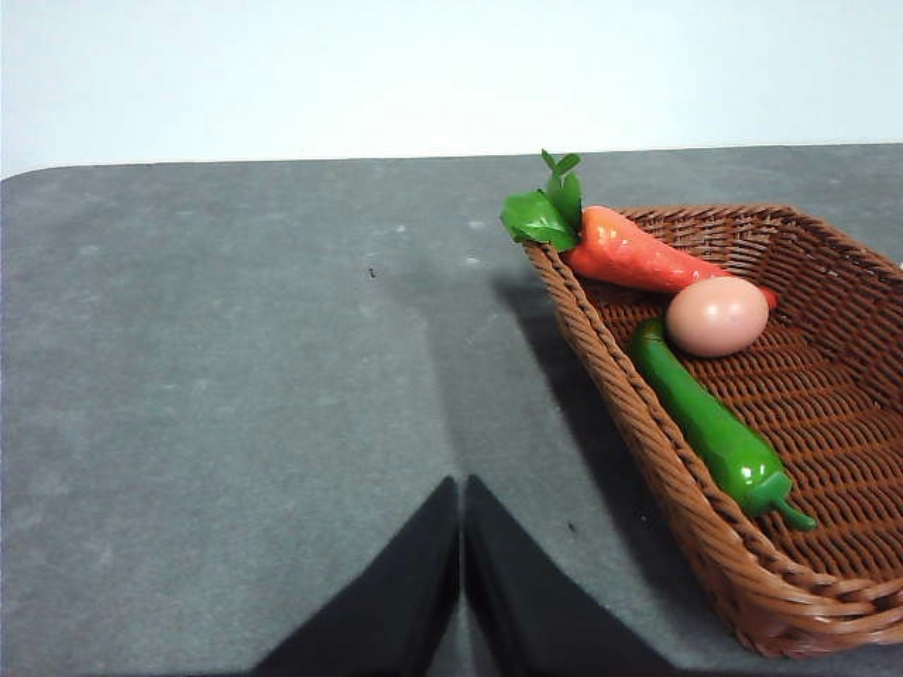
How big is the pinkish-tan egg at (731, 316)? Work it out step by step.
Physical size ≈ 5.4 cm
Opposite edges: (666, 316), (768, 316)
Size in pixels = 768 − 666 = 102 px
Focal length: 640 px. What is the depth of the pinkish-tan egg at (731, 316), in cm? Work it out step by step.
Depth = focal length × physical size ÷ size in pixels = 640 × 5.4 ÷ 102 = 33.9 cm
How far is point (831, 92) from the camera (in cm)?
76.0
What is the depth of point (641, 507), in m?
0.287
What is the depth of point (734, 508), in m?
0.199
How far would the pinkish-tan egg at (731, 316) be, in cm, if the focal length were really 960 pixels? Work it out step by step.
Depth = focal length × physical size ÷ size in pixels = 960 × 5.4 ÷ 102 = 50.8 cm
